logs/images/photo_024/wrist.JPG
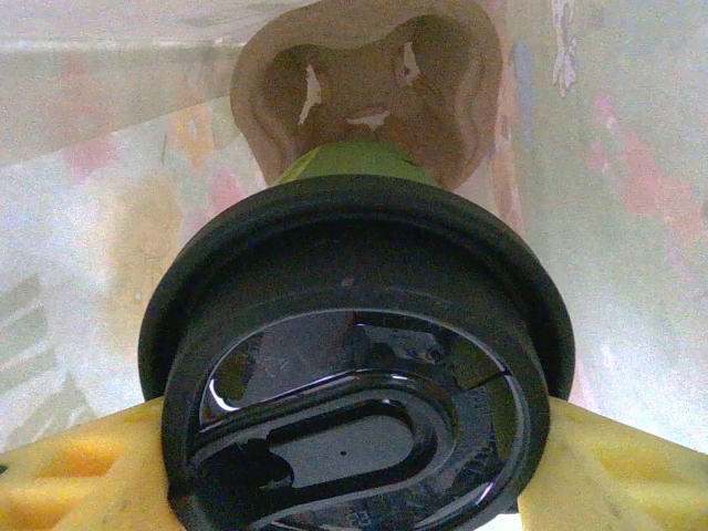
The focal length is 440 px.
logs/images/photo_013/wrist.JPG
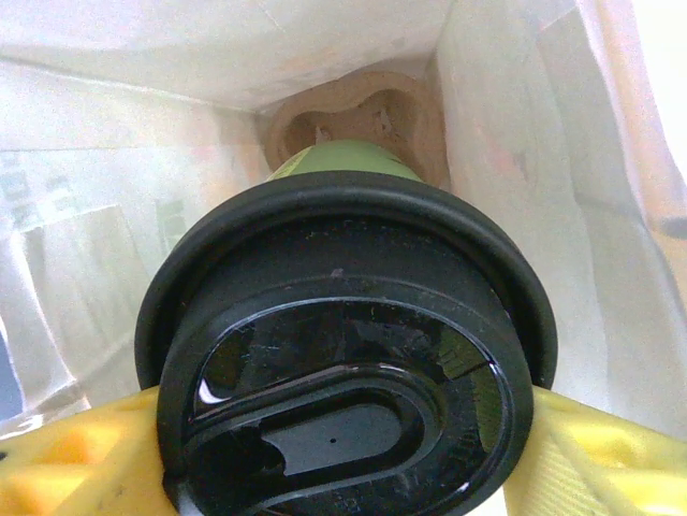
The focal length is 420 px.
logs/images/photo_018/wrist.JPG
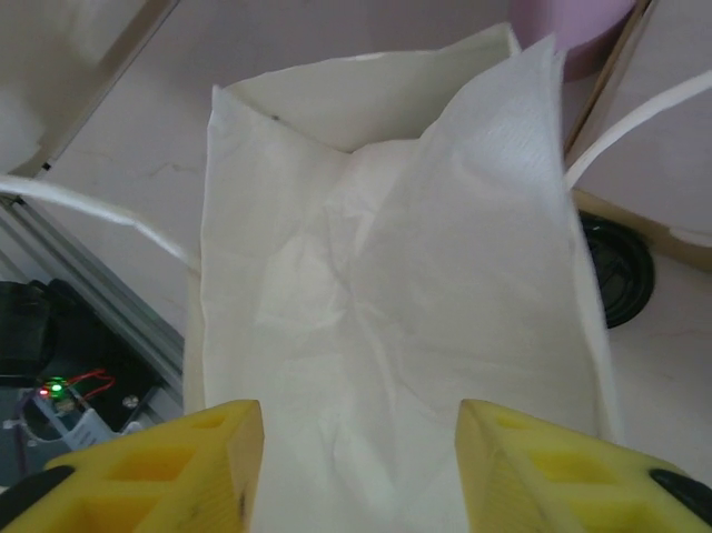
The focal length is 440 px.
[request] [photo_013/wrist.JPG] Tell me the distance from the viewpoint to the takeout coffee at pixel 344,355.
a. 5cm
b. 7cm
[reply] b
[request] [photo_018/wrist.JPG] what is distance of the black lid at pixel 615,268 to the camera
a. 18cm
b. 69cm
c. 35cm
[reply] c
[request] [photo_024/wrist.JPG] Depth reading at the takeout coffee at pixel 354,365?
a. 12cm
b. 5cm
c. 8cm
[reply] c
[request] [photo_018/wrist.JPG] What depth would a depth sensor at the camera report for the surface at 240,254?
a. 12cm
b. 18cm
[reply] b
